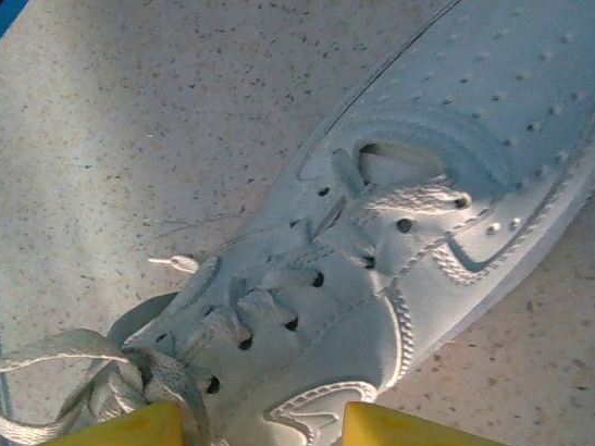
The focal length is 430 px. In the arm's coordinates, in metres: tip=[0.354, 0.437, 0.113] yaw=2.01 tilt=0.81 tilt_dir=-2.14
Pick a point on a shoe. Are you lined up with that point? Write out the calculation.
Shoe: pixel (424, 198)
Going straight down, the gripper lands at: (300, 412)
Gap right in the image ≈ 0.034 m
Gap up in the image ≈ 0.053 m
Image right, in the arm's axes = (cos(yaw), sin(yaw)) = (cos(2.01), sin(2.01)) = (-0.425, 0.905)
Image up, in the arm's axes = (-sin(yaw), cos(yaw)) = (-0.905, -0.425)
Move = gap right * image right + gap up * image up = 0.034 * (-0.425, 0.905) + 0.053 * (-0.905, -0.425) = (-0.062, 0.008) m
Target = tip + move = (0.354, 0.437) + (-0.062, 0.008) = (0.292, 0.445) m
Distance to move = sqrt((-0.062)^2 + 0.008^2) = 0.063 m
Lined up (within 0.02 m)? 0.063 >= 0.02, so no
